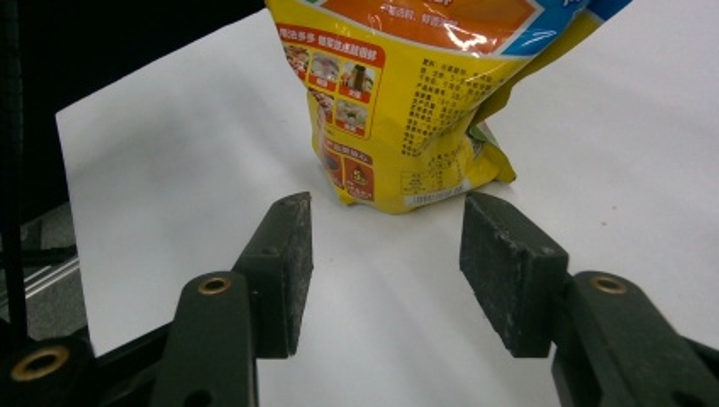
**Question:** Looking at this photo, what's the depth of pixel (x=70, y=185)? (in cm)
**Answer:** The camera is 28.3cm from pixel (x=70, y=185).

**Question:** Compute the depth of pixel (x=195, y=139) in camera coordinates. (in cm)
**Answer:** It's 28.0cm away.

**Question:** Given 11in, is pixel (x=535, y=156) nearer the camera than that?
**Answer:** Yes

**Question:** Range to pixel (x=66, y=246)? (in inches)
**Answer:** Depth: 46.7in.

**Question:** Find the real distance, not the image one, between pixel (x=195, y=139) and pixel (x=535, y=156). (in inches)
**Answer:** Around 9.3in.

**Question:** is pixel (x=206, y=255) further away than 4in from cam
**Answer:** Yes

